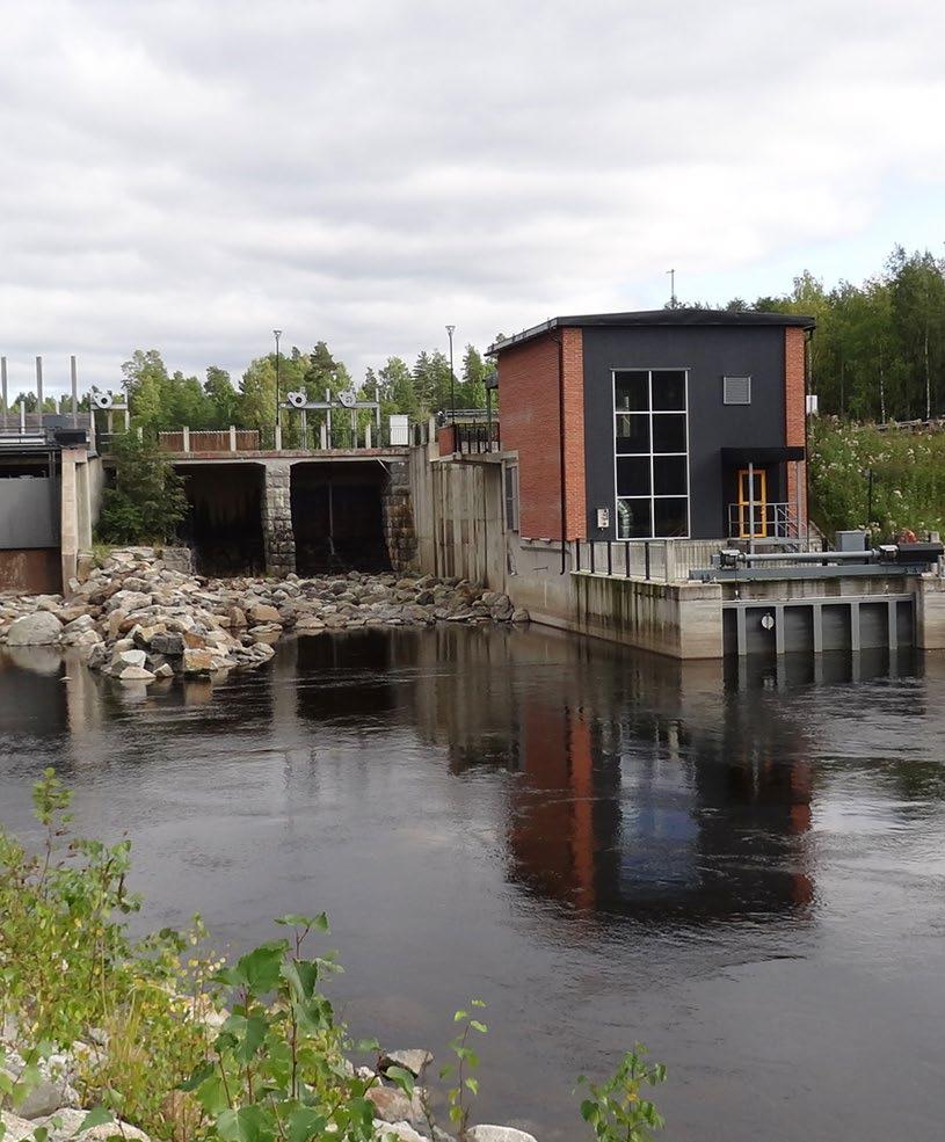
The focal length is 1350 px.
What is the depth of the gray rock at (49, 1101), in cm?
720.7
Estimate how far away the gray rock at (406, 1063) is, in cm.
965.6
